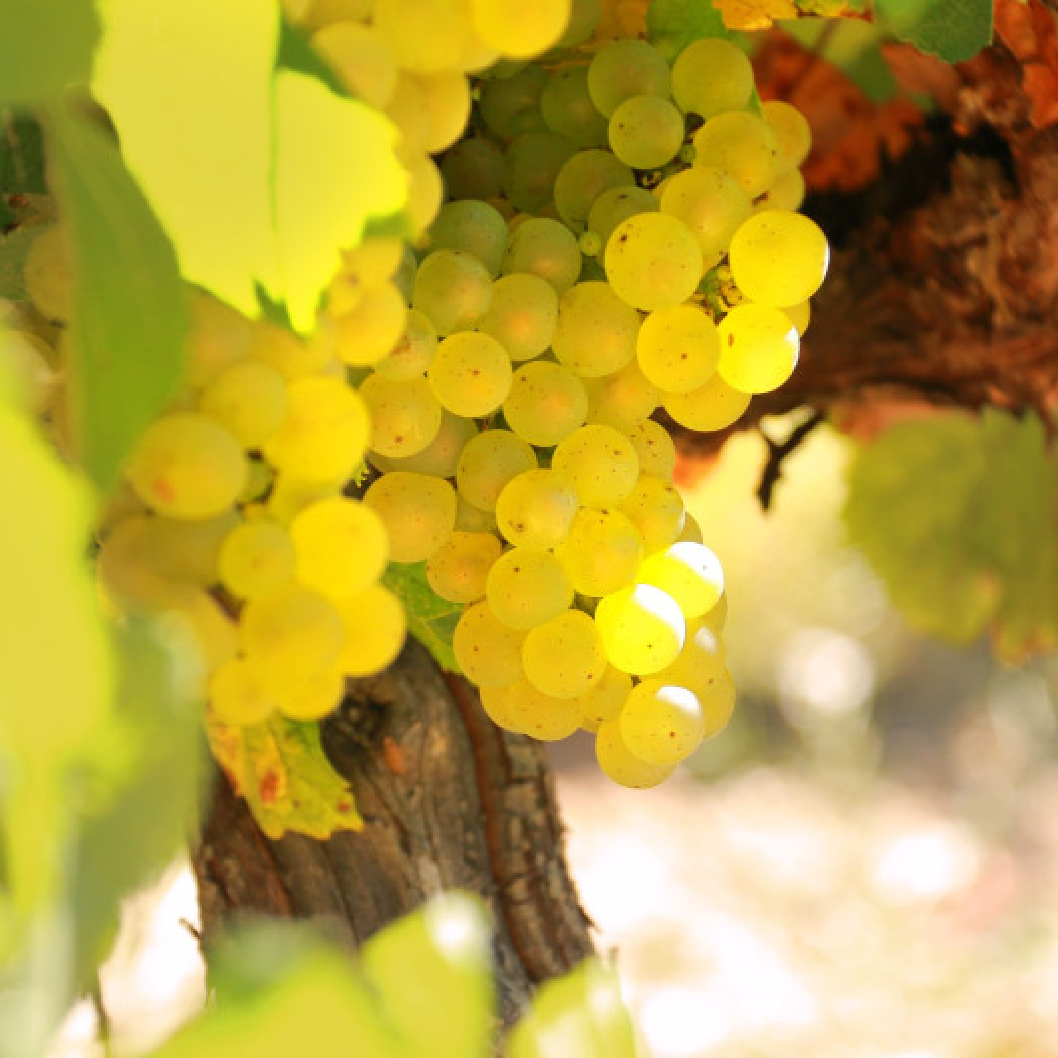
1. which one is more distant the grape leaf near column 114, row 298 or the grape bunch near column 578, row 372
The grape bunch
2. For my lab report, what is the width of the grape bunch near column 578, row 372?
7.3 cm
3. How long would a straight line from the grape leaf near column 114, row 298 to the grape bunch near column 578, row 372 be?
12.3 cm
